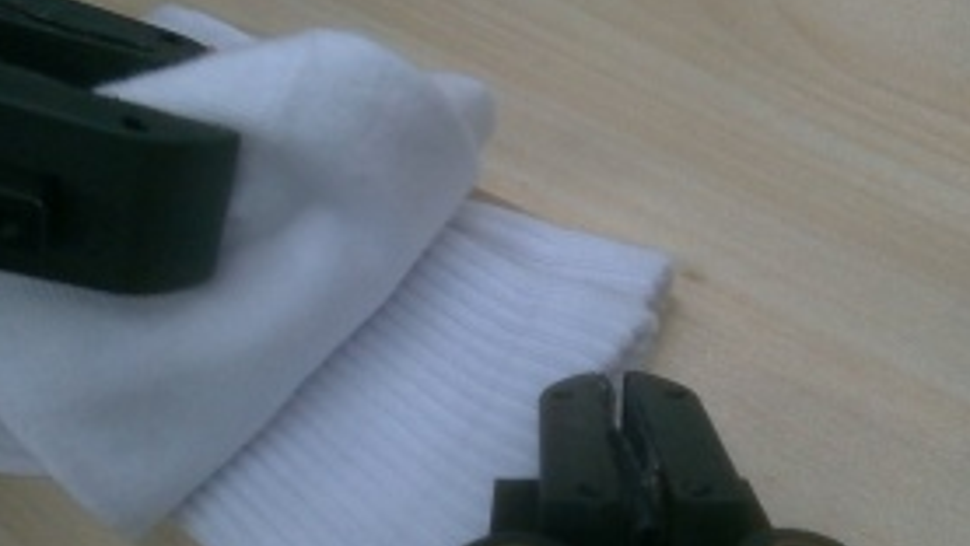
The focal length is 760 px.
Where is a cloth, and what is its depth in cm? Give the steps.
Pixel: (379, 435)
Edges: (98, 516), (454, 74)
Size in the image = √((454 − 98)² + (516 − 74)²) = 568 px
Real size ≈ 8.9 cm
Depth = focal length × real size / size in the image = 760 × 8.9 / 568 = 11.9 cm
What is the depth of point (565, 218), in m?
0.144
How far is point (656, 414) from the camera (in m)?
0.086
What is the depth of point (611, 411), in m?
0.090
